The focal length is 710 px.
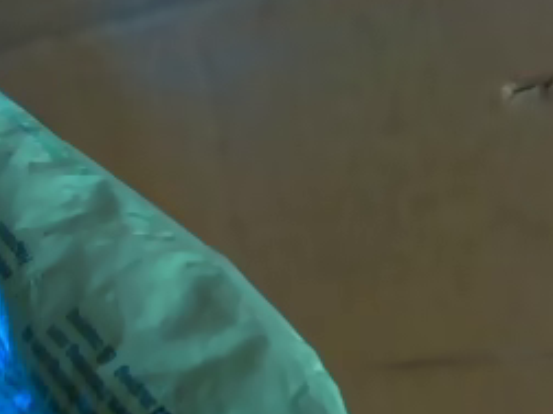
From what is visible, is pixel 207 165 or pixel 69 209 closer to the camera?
pixel 69 209

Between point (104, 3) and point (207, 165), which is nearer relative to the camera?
point (104, 3)

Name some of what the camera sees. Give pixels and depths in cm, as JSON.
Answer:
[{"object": "green packet", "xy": [119, 397], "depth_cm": 7.0}]

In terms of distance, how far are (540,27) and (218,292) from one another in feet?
0.435

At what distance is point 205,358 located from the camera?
74 mm

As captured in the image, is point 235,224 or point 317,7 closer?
point 317,7

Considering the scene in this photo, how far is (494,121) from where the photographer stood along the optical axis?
196 mm

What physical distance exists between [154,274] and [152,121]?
0.438ft

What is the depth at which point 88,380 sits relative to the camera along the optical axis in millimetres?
72

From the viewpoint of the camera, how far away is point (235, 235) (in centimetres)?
22.6

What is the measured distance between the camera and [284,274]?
23.3cm

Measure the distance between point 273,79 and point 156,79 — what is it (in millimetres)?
33

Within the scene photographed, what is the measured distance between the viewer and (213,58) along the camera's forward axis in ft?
0.637

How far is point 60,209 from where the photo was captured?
0.274 feet

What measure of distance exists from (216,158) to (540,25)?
0.091 m

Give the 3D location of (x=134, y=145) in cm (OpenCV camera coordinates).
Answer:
(-4.3, -1.9, 21.3)

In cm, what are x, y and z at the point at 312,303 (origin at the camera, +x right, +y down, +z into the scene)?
(1.1, 3.2, 23.8)

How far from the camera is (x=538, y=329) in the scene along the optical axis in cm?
23.3
